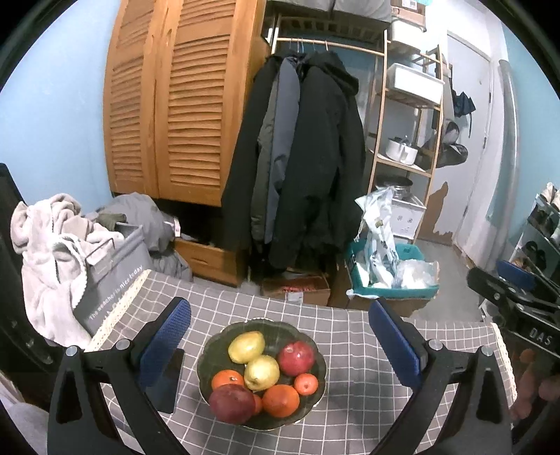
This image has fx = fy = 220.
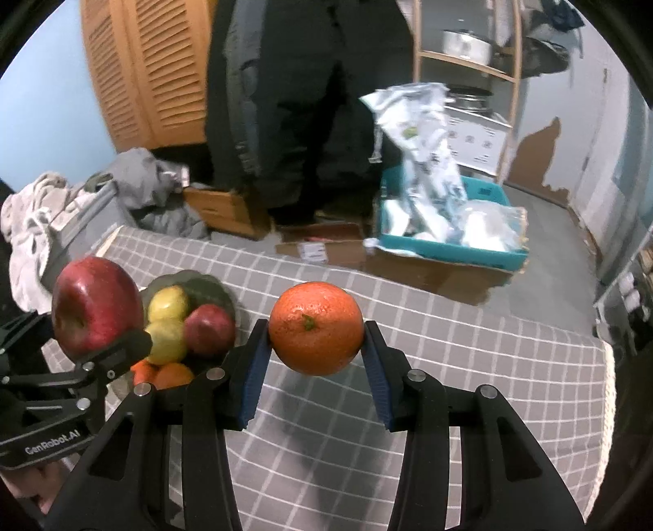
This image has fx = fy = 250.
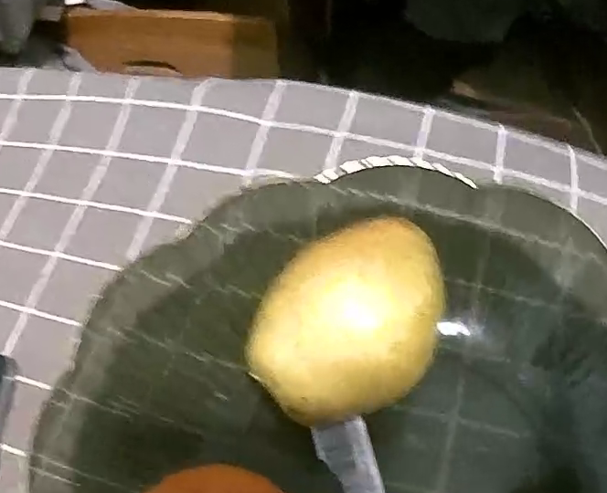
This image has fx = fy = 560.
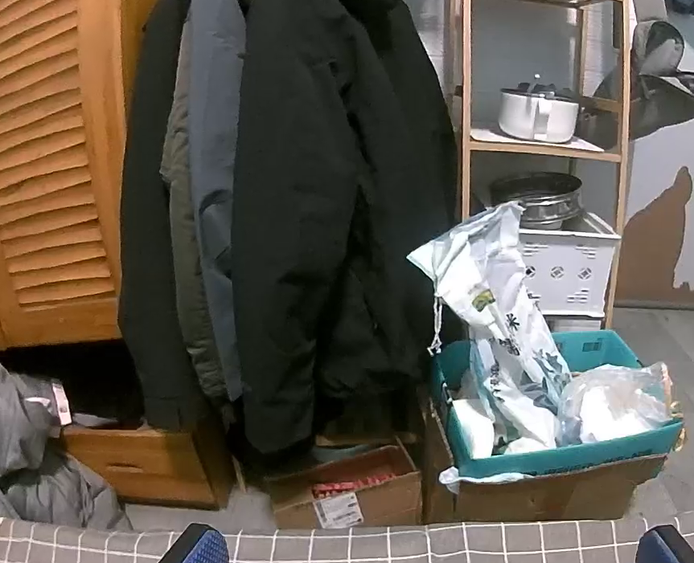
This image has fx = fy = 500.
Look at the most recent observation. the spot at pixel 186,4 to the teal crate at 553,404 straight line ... 31 in.
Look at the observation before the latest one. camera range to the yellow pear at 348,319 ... 7 in.
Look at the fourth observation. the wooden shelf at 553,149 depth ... 31 in.
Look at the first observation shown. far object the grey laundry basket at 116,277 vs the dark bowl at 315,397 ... The grey laundry basket.
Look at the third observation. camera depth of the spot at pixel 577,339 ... 8 in.
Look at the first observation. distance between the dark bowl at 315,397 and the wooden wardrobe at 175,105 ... 37 in.
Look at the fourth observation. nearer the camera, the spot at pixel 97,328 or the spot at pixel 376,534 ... The spot at pixel 376,534.
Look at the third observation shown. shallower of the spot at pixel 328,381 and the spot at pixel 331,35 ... The spot at pixel 328,381.
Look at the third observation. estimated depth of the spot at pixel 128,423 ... 7 in.
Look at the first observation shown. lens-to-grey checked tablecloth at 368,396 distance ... 12 in.
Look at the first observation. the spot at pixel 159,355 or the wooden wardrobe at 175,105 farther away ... The wooden wardrobe at 175,105.
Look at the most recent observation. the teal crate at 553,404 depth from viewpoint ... 26 in.
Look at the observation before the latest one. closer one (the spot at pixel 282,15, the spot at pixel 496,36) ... The spot at pixel 496,36.
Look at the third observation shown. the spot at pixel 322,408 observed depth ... 7 in.
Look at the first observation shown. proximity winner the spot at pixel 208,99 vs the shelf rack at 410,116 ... The spot at pixel 208,99.
